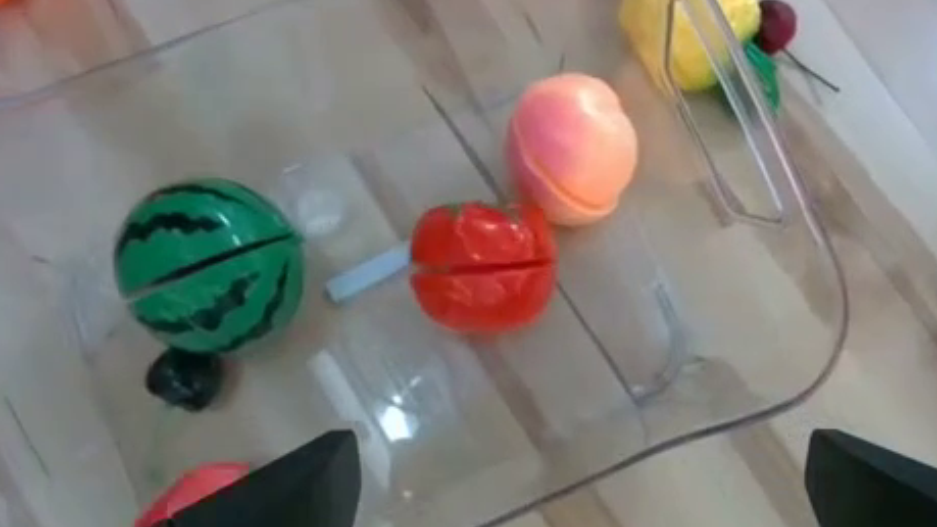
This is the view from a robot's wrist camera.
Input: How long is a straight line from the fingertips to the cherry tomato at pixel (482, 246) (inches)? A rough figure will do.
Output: 5
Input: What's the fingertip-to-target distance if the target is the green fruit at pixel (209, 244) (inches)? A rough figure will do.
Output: 7
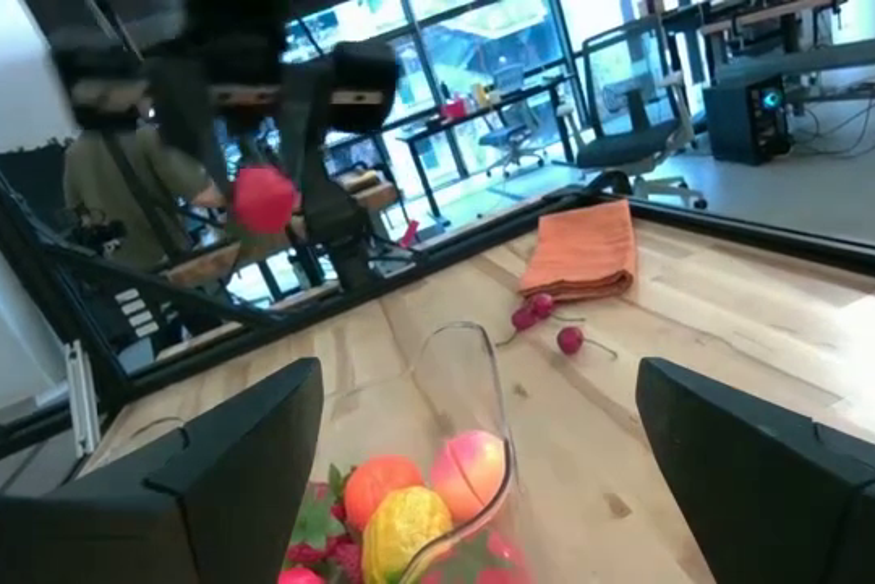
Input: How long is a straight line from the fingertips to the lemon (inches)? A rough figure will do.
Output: 8
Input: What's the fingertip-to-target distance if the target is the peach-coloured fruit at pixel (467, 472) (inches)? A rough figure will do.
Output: 8
